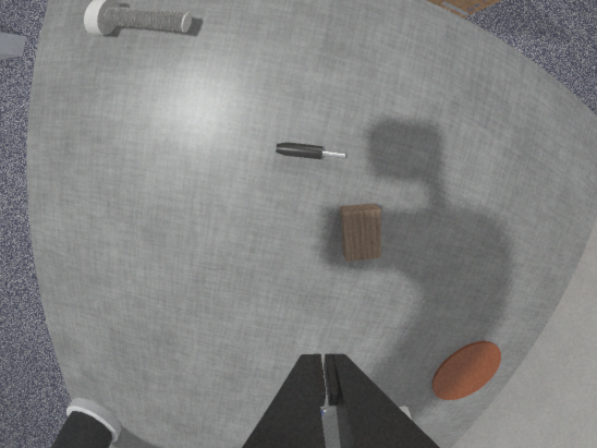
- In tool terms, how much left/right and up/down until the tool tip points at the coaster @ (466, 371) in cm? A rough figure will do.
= right 21, down 19
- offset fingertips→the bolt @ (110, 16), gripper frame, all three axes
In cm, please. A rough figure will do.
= left 14, up 16, forward 15
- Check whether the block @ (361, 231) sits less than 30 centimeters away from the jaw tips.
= Yes.
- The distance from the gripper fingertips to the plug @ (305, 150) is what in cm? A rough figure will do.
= 16
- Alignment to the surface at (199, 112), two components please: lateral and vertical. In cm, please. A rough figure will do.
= left 7, up 7
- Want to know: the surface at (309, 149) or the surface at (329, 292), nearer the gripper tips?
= surface at (309, 149)
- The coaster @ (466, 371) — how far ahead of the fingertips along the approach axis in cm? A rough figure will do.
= 17
